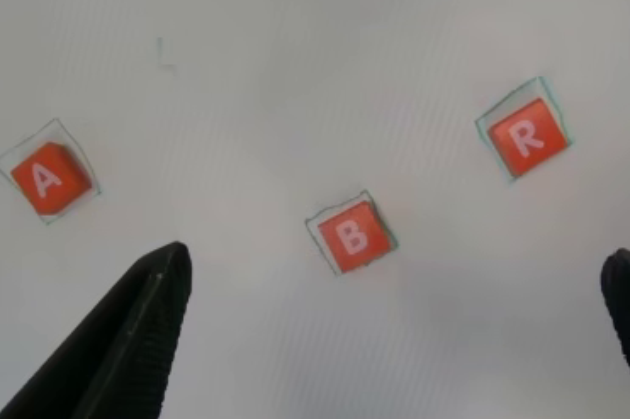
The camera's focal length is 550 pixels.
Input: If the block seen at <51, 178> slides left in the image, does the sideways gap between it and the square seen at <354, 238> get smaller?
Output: no
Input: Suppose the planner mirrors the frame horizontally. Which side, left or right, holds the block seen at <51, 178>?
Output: right
